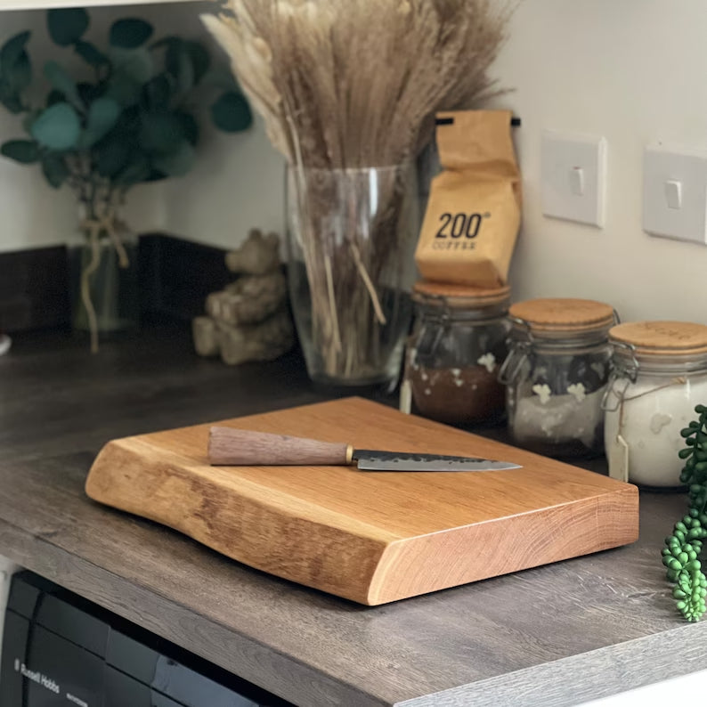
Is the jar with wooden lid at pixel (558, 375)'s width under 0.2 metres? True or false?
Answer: True
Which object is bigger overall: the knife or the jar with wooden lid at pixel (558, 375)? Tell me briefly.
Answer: The knife wins.
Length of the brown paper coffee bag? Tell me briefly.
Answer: It comes to about 0.18 metres.
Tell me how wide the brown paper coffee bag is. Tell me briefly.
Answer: It's about 0.09 metres across.
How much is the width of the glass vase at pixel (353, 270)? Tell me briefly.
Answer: Just about 0.13 metres.
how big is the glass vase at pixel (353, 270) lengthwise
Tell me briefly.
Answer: Probably 0.23 metres.
